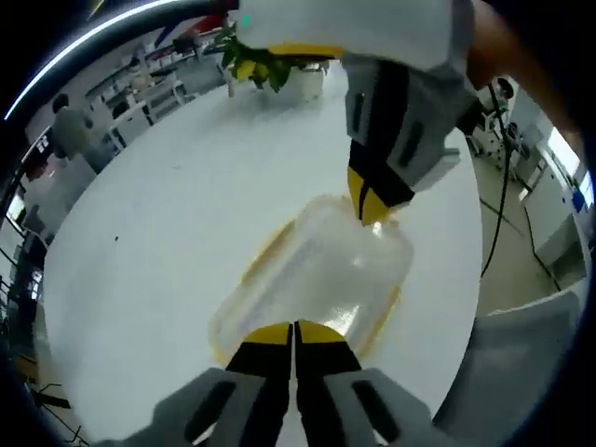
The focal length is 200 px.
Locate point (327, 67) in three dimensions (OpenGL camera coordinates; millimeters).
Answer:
(100, 496, -436)

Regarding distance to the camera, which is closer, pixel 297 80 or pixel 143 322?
pixel 143 322

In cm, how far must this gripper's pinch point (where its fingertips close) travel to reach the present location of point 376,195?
9.1

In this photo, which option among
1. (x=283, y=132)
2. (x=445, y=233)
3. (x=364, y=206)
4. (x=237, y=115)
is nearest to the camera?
(x=364, y=206)

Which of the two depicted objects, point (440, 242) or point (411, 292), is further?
point (440, 242)

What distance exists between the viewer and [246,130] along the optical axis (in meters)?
0.429

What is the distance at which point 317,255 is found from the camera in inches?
9.18

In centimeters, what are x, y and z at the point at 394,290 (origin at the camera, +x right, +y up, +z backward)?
(11.6, -6.8, -20.0)

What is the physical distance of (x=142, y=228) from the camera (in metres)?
0.288

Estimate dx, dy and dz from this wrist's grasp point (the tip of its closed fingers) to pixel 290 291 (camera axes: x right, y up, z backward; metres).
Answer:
(-0.002, -0.017, -0.087)

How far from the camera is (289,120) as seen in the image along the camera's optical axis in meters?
0.437

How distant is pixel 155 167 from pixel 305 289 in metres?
0.485

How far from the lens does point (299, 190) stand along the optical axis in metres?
0.295

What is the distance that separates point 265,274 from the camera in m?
0.226

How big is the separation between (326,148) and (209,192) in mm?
231

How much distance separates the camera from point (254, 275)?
225 millimetres

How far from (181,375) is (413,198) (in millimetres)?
412

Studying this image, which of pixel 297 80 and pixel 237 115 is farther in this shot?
pixel 237 115

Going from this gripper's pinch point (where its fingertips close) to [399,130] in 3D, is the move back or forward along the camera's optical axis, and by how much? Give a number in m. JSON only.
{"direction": "back", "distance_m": 0.049}

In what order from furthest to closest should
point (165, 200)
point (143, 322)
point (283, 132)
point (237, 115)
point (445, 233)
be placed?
point (237, 115)
point (283, 132)
point (165, 200)
point (445, 233)
point (143, 322)

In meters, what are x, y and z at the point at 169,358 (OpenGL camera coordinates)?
(-0.153, -0.156, -0.168)

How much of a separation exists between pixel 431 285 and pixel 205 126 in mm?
657

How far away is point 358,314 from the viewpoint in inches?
7.49

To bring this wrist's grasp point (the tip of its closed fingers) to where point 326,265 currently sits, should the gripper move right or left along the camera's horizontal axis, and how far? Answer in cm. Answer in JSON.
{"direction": "right", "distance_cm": 4.0}

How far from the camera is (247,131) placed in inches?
16.70

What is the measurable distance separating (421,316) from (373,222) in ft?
0.480

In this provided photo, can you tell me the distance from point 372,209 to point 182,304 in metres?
0.238
